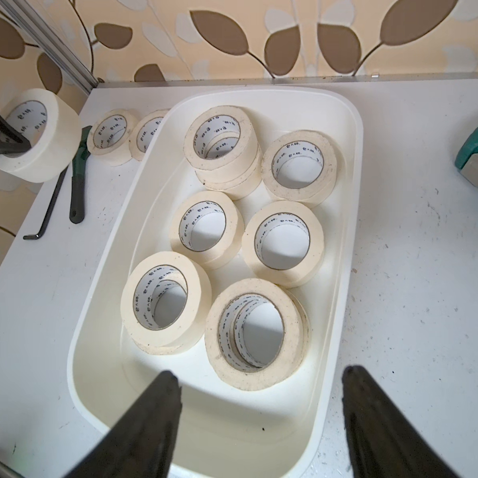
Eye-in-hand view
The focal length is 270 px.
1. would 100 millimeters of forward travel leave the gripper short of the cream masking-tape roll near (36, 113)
yep
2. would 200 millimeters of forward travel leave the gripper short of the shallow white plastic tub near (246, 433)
nope
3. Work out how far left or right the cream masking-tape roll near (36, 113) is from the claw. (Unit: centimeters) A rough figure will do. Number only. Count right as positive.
-29
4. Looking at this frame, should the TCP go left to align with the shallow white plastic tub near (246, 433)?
yep
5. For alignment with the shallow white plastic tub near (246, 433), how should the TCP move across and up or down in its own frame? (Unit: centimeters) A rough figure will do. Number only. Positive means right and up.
(-1, -27)
